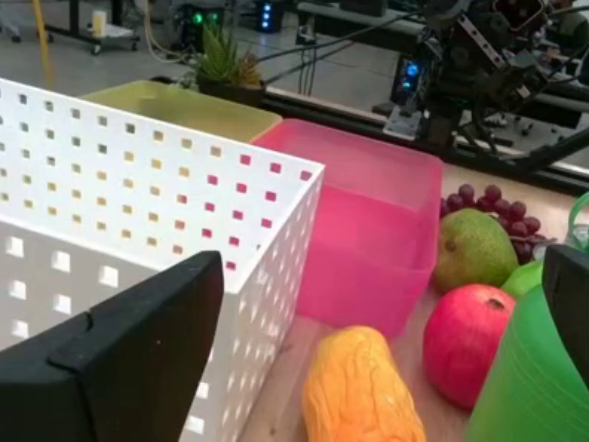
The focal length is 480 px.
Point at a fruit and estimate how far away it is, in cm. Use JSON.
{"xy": [469, 318], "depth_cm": 29.0}
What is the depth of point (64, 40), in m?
4.193
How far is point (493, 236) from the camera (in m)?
0.384
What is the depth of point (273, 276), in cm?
22.1
